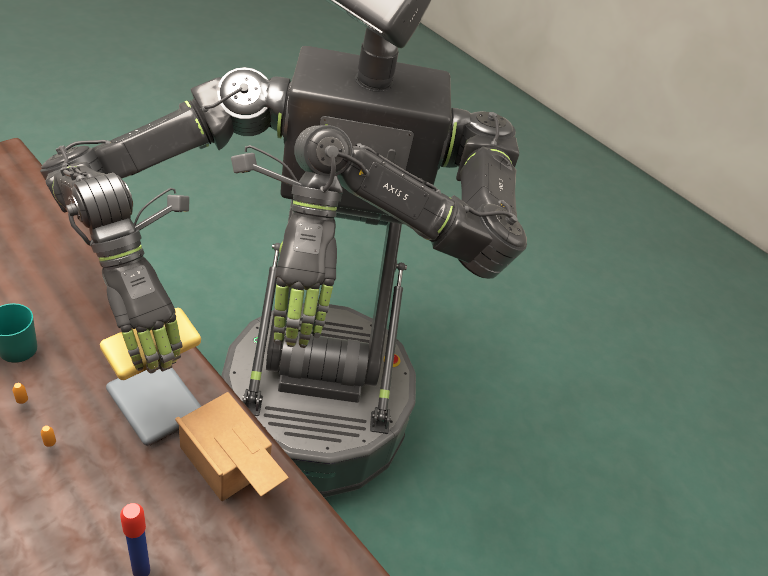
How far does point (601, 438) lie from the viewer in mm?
2242

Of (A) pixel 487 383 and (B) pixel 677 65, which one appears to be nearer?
(A) pixel 487 383

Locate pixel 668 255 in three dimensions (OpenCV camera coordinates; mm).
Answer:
(1151, -131, 2932)

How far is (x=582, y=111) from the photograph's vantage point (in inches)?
135.32

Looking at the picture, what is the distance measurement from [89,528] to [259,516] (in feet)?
0.797

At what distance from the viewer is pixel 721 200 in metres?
3.104

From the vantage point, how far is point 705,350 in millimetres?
2590

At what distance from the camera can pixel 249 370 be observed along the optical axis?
6.198 ft

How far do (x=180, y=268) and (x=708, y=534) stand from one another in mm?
1820

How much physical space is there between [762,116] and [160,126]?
2.498 metres

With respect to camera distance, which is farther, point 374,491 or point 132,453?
point 374,491

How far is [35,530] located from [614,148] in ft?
9.854

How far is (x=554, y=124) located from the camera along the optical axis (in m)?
3.484

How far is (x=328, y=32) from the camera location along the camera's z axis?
3729 millimetres

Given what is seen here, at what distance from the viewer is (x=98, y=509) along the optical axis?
1.070 meters

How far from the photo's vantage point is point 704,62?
2.924 meters

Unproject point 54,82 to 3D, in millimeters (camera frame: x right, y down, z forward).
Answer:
(-1376, -858, 3028)

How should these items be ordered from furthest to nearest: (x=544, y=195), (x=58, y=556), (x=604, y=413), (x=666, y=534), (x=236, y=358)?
(x=544, y=195)
(x=604, y=413)
(x=666, y=534)
(x=236, y=358)
(x=58, y=556)

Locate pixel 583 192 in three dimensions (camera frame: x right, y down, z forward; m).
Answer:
(0.863, -0.413, 3.135)

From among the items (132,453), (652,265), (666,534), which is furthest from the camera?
(652,265)

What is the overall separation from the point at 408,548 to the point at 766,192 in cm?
211.8

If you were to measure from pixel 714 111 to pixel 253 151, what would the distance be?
6.207 ft

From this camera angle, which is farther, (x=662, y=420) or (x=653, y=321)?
(x=653, y=321)
